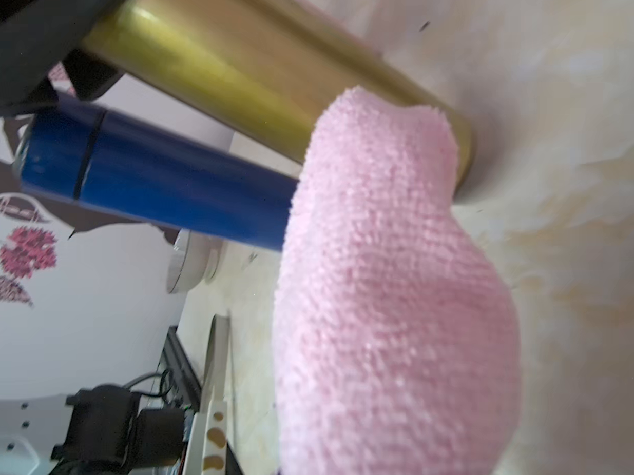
I'm wondering how far the point at [94, 140] is from the point at [118, 296]. Measure in inches. Write numbers in words.
Twenty-four inches

The point at [576, 348] is how far from the camera? Measure in inches. Write numbers in words.
Six inches

Camera-to-point at [139, 460] range? Measure in inches. Write numbers in words.
Eighteen inches

Which of the point at [94, 140] or the point at [118, 296] is the shorter distance from the camera?
The point at [94, 140]

Identify whichever of the point at [408, 138] and the point at [533, 60] lies farther from the camera.
The point at [533, 60]

